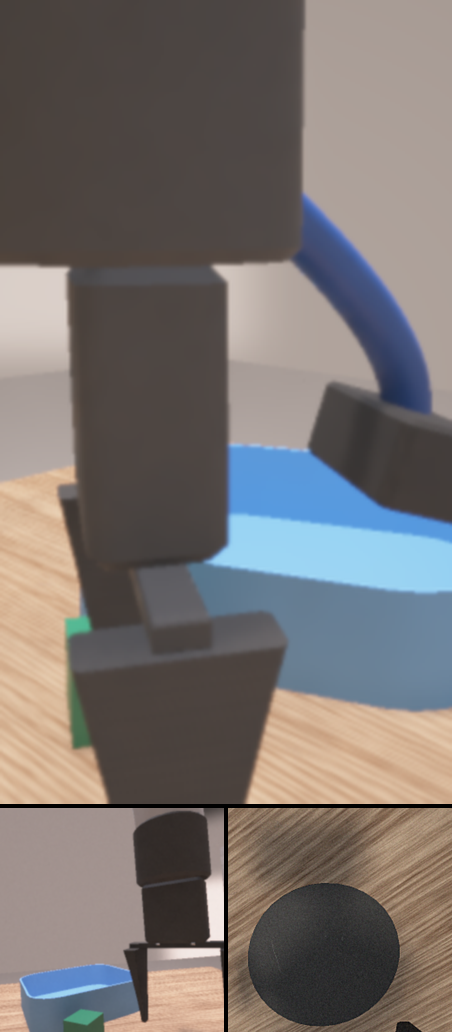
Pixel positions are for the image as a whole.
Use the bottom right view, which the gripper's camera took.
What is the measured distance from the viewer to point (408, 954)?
0.157 m

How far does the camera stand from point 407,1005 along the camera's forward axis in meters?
0.164

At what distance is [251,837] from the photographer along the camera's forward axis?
0.394 ft

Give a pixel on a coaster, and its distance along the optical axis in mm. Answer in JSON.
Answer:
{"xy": [323, 954], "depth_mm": 138}

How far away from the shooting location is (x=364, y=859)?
13.9cm

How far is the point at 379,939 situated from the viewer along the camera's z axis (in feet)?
0.478
